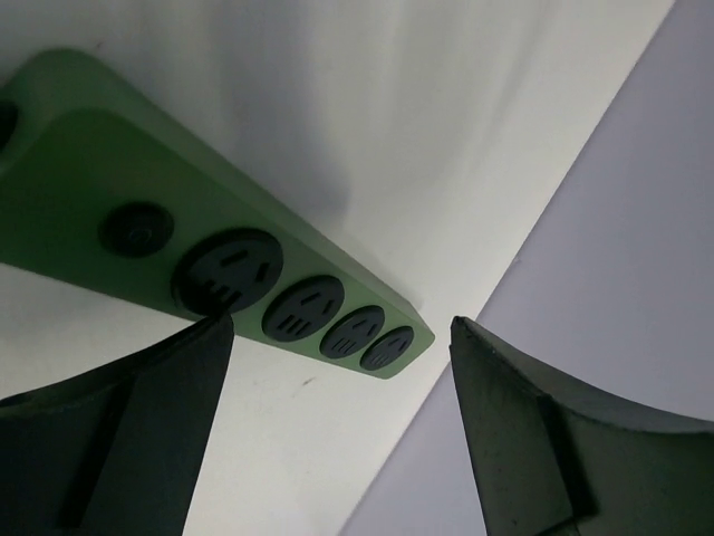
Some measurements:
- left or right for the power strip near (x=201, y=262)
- left
